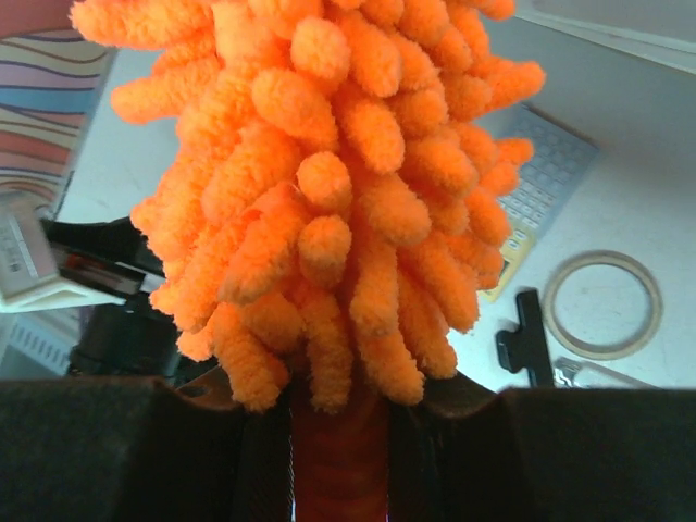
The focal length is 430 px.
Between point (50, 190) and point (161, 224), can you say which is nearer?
point (161, 224)

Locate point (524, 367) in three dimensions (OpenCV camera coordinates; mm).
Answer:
(159, 91, 383)

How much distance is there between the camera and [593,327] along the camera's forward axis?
38.1cm

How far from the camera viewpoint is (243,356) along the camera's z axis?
0.248ft

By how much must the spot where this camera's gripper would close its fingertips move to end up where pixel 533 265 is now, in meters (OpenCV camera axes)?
(0.171, -0.017, 0.240)

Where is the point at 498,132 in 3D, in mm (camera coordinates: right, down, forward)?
(138, -121, 389)

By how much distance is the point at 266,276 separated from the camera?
0.075 metres

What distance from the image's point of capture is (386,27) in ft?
0.260

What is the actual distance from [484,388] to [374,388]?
0.80 inches

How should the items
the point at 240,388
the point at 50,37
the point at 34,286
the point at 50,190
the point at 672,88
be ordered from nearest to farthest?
the point at 240,388 < the point at 34,286 < the point at 672,88 < the point at 50,37 < the point at 50,190

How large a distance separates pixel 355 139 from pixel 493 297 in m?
0.343

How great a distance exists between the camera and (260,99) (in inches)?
2.86

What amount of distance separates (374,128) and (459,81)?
3.0cm

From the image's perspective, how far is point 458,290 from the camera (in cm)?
8.8

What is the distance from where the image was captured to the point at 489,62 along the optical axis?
0.321 feet

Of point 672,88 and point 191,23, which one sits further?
point 672,88

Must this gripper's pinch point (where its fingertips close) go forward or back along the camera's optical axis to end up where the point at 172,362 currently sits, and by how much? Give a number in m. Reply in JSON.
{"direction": "forward", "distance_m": 0.103}

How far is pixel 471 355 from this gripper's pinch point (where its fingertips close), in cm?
28.8

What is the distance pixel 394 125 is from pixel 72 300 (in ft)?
0.630

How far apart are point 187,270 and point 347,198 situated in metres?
0.034

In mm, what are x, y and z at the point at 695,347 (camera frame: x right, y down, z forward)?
(298, 70, 364)

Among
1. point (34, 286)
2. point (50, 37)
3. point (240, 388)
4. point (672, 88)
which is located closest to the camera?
point (240, 388)

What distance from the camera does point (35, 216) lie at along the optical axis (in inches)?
7.45

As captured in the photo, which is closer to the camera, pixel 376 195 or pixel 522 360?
pixel 376 195

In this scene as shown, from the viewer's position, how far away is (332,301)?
3.24 inches

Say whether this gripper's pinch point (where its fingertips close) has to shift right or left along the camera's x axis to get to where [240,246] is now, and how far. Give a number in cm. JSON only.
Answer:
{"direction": "left", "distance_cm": 1.7}

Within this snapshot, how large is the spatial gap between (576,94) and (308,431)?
403 millimetres
